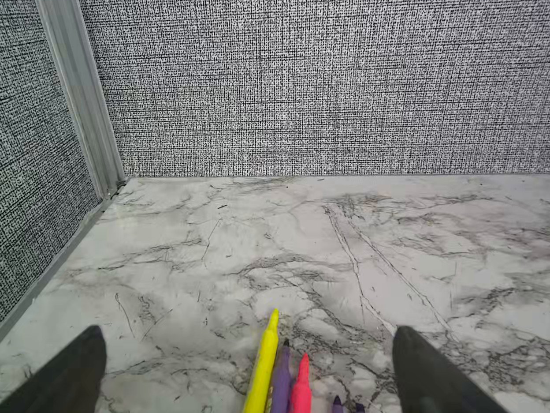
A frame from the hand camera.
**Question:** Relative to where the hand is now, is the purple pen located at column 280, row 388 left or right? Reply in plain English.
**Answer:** The lateral correction needed for the purple pen located at column 280, row 388 is to the right.

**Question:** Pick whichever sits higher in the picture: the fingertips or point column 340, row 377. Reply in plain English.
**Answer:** The fingertips are higher in the picture.

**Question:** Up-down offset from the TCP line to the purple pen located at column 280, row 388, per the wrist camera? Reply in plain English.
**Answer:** The tool-frame vertical offset from the gripper line to the purple pen located at column 280, row 388 comes out to 5.8 inches down.

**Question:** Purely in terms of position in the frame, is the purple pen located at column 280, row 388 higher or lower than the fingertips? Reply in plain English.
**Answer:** In the frame, the purple pen located at column 280, row 388 appears lower than the fingertips.

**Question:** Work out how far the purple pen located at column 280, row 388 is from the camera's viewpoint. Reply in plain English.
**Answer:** Relative to the camera, the purple pen located at column 280, row 388 sits at a depth of 8.7 inches.

